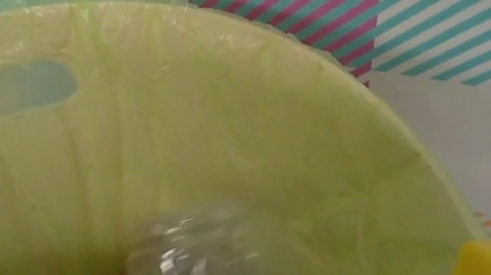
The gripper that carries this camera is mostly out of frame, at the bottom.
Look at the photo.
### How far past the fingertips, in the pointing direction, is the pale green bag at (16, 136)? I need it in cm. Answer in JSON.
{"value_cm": 15.0}

